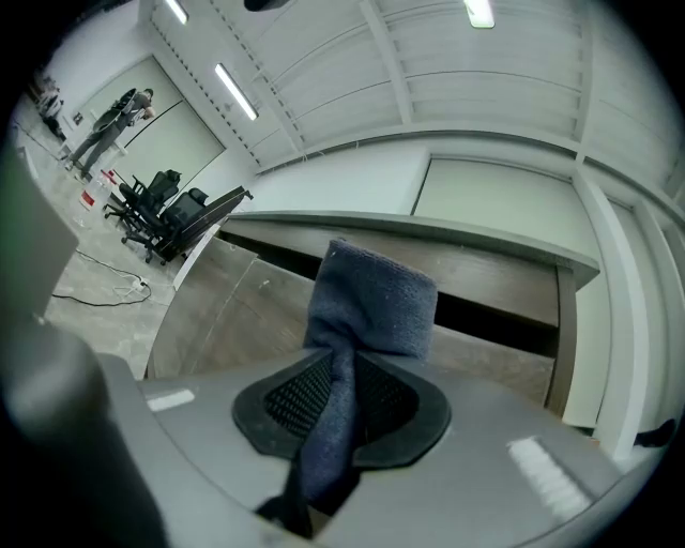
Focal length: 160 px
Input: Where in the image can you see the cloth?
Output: column 369, row 311
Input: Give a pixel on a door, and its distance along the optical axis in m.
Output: column 246, row 311, 0.178 m
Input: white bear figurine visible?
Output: no
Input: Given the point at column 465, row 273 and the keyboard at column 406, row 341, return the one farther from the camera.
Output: not in the image
